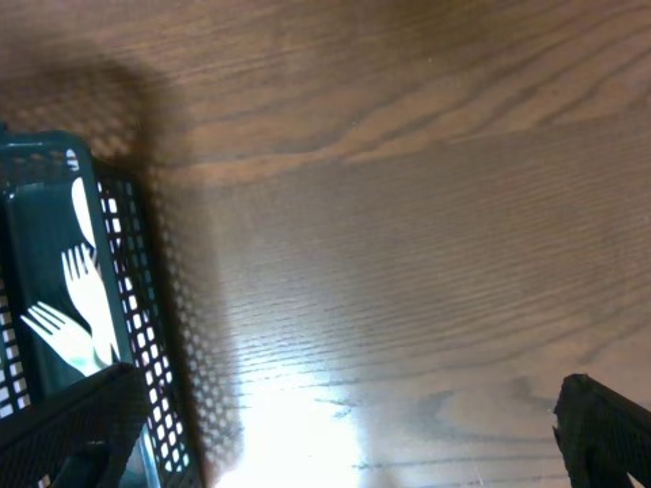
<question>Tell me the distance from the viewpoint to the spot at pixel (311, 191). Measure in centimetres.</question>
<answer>32.0 centimetres</answer>
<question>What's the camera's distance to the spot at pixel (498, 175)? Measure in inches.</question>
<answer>12.2 inches</answer>
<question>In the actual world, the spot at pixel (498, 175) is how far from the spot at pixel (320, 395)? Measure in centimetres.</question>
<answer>20.8 centimetres</answer>
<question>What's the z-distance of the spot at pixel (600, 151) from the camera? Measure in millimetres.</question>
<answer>304 millimetres</answer>
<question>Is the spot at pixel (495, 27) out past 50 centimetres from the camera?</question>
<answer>no</answer>
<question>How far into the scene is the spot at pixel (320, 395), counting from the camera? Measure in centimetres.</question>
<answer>33.1 centimetres</answer>
